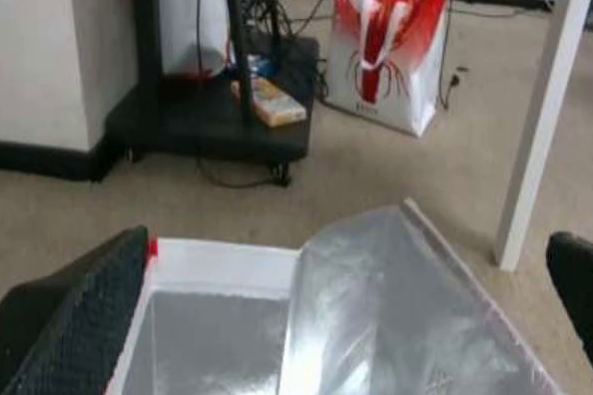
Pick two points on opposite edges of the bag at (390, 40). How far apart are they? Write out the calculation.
Real span ≈ 27.8 cm
Edge pixels: (332, 34), (442, 47)
Apparent span = √((442 - 332)² + (47 - 34)²) = 111 px
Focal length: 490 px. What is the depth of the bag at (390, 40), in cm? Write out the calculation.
Distance from the camera = focal length · real span / apparent span = 490 · 27.8 / 111 = 122.7 cm
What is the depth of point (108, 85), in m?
0.976
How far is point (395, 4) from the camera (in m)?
1.150
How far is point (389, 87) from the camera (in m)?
1.212
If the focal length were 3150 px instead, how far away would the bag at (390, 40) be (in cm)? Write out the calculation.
Distance from the camera = focal length · real span / apparent span = 3150 · 27.8 / 111 = 788.9 cm
